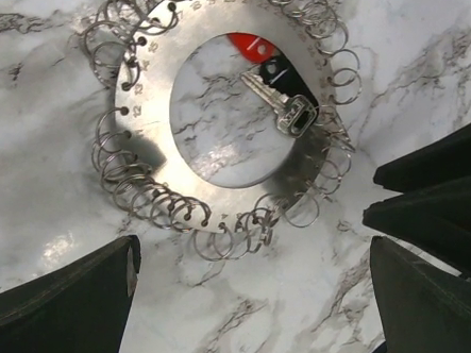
[request] Tell me if the fingertips are on the left or right side of the silver key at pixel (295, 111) as seen in the image.
[reply] left
[request] In the image, to move the red tag to the silver key, is the direction down or up?
[reply] down
[request] Would going 20 cm forward take the gripper's fingertips beyond the red tag?
[reply] yes
